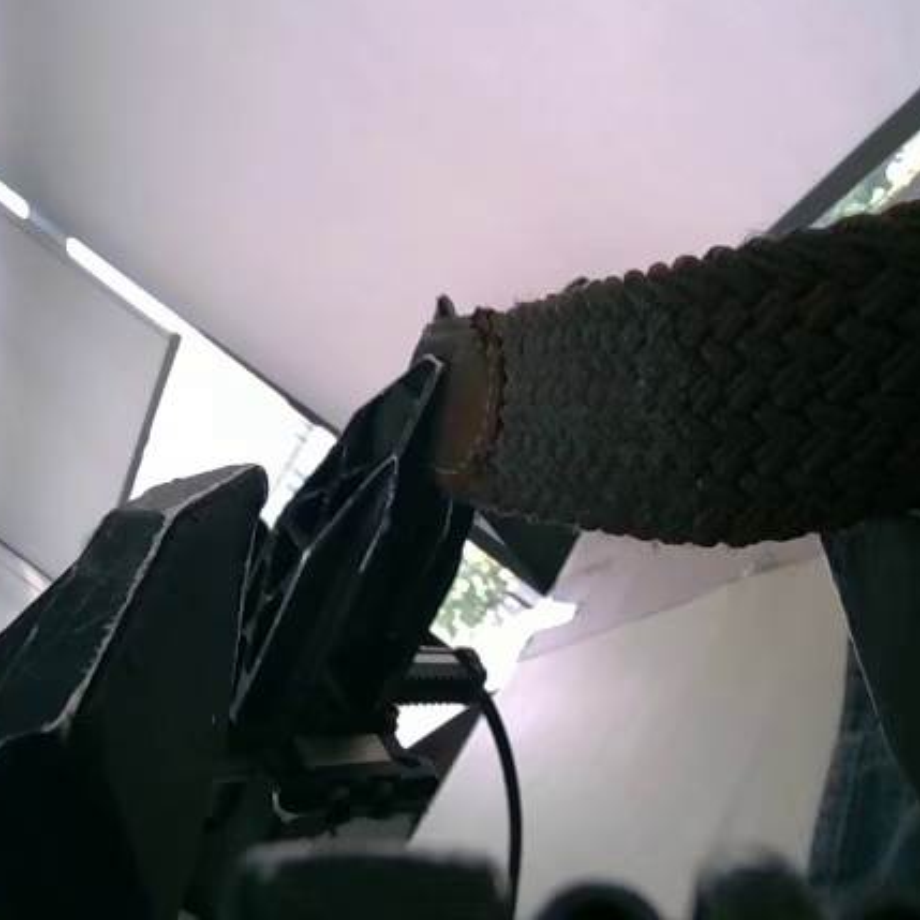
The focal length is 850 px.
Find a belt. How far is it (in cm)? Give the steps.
Pixel: (811, 382)
Opposite edges: (788, 234), (859, 519)
Apparent span = √((859 − 788)² + (519 − 234)²) = 294 px
Actual span ≈ 2.4 cm
Depth = focal length × actual span / apparent span = 850 × 2.4 / 294 = 6.9 cm
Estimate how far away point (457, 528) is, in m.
0.153
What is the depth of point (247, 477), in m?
0.097
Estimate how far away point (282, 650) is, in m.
0.157
